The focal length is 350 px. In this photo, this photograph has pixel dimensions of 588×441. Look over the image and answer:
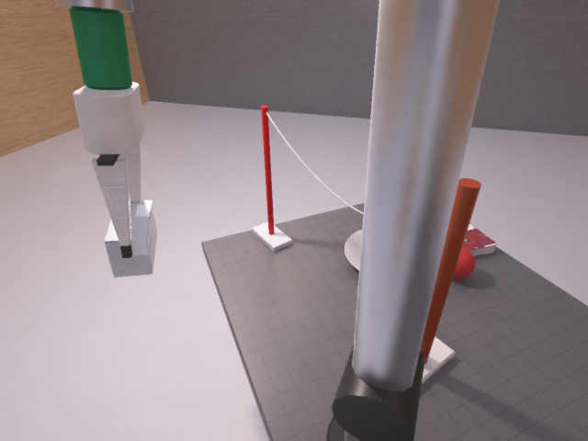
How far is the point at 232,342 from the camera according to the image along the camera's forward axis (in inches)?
55.15

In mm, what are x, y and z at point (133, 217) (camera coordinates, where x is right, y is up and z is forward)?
(-191, 4, 417)

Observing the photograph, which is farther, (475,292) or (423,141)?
(475,292)

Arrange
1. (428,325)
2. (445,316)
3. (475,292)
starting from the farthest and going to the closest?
(475,292), (445,316), (428,325)

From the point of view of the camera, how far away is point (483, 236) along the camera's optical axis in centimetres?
84.2

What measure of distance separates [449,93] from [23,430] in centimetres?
152.3

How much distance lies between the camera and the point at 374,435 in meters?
0.357

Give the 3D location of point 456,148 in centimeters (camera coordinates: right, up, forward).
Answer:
(9.8, 4.3, 21.2)

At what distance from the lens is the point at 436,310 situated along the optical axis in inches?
19.45

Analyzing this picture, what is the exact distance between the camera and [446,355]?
1.891 ft

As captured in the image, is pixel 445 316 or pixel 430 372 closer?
pixel 430 372

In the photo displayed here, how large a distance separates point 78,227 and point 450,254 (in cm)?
225.2

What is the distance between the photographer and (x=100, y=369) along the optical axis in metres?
1.304

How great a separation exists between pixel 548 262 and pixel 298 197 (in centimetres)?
145.8

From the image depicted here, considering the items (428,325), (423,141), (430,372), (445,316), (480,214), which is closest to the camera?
(423,141)

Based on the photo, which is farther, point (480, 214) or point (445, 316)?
point (480, 214)

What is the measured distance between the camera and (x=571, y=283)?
5.451 ft

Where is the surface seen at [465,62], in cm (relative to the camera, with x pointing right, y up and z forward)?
(9.0, 8.3, 18.5)

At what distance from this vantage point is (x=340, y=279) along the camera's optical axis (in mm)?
755

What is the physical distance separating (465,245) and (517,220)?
1635mm

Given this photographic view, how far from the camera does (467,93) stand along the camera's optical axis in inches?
7.66

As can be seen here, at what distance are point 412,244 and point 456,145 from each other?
7.3cm

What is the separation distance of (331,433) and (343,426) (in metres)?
0.102
